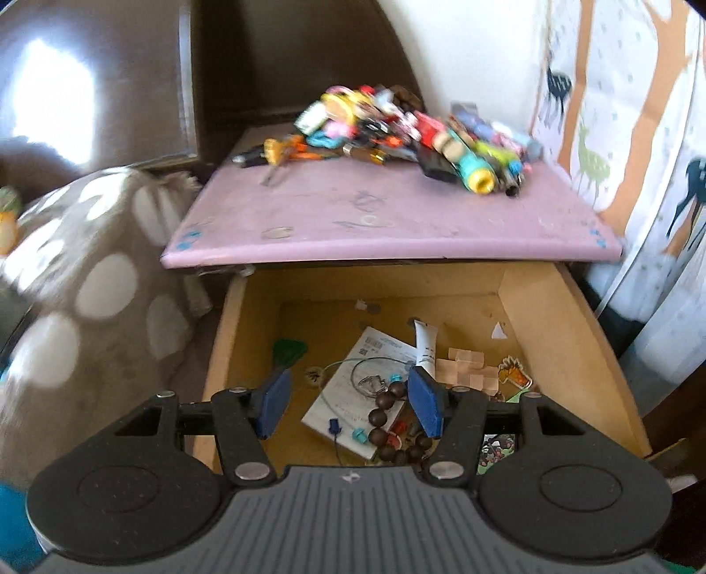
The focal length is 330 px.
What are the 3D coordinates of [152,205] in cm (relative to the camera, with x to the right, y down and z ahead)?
(-24.1, -10.9, 34.2)

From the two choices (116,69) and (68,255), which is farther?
(116,69)

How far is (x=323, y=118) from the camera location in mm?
388

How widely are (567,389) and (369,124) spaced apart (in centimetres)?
37.8

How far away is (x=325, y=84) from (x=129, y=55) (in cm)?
33.2

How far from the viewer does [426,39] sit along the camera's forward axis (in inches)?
17.13

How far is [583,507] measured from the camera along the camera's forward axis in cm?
4.0

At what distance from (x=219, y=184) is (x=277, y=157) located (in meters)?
0.08

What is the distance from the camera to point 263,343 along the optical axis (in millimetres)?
372

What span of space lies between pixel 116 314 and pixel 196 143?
244 mm

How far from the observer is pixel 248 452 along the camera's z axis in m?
0.07

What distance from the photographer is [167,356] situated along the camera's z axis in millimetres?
323

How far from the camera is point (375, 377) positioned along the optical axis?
0.36m

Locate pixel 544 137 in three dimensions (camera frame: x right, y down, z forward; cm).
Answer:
(29.5, -23.8, 39.4)

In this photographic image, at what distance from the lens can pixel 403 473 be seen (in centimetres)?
5.9

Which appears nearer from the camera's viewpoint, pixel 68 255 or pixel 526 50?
pixel 68 255

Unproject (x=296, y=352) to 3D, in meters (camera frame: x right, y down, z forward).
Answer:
(-0.069, 0.075, 0.420)

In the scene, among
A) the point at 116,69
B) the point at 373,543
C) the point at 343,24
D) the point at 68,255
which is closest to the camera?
the point at 373,543

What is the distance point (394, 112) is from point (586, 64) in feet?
0.87

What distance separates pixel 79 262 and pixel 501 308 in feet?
1.78

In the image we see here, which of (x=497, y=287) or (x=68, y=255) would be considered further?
(x=497, y=287)

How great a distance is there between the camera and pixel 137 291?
295mm

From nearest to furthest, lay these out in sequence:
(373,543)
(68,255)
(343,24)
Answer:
(373,543), (68,255), (343,24)
